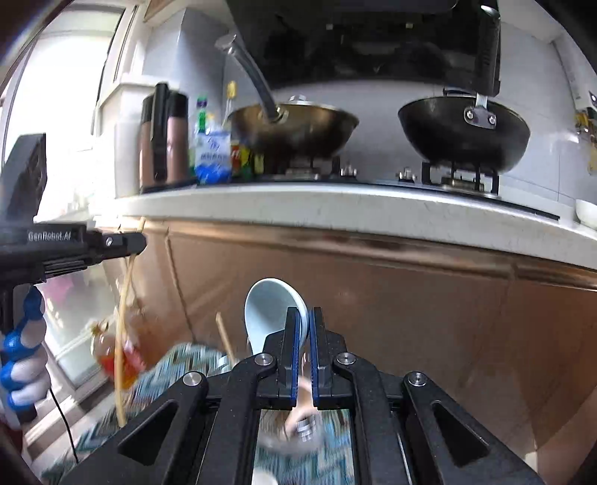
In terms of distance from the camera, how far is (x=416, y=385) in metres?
0.063

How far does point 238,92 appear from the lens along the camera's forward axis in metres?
0.807

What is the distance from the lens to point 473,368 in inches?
9.89

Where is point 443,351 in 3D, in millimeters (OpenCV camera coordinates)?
(198, 138, 263)

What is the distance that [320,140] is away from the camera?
18.37 inches

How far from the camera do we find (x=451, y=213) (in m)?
0.202

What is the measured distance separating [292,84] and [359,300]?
0.802 m

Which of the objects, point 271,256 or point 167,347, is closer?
point 271,256

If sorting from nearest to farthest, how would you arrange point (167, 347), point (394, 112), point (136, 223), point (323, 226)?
point (323, 226)
point (136, 223)
point (167, 347)
point (394, 112)

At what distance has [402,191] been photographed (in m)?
0.231

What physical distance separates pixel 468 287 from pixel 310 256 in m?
0.202

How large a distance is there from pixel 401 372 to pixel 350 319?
0.128 m

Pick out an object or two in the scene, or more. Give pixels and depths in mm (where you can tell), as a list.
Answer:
- white ceramic spoon (271, 313): 146 mm
- flask (178, 140): 442 mm
- glass utensil holder (302, 425)
- white counter (336, 209): 249 mm
- chopstick (226, 341)

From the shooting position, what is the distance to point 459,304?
235 mm

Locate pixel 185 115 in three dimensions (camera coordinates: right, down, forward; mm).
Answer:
(-296, -347, 443)

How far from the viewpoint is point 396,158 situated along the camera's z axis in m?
0.701

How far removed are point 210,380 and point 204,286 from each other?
348mm
